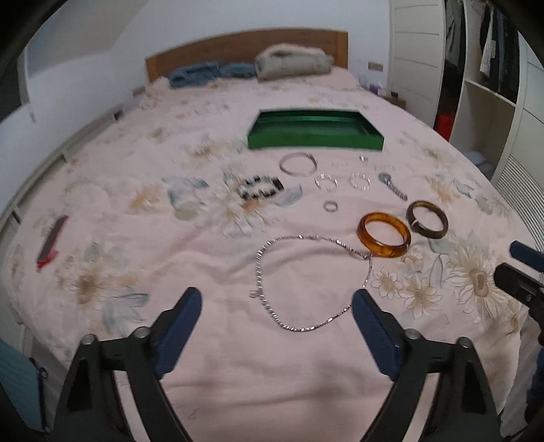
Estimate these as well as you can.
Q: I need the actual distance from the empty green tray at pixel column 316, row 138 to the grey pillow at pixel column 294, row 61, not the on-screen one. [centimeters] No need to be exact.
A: 115
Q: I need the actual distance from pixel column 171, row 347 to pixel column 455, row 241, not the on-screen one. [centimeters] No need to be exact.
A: 35
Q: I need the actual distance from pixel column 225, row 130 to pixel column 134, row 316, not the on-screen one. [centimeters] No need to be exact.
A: 50
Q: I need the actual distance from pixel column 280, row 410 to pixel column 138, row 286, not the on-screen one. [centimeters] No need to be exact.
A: 21
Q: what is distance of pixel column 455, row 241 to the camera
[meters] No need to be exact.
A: 0.23
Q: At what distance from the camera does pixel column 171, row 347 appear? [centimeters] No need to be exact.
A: 7
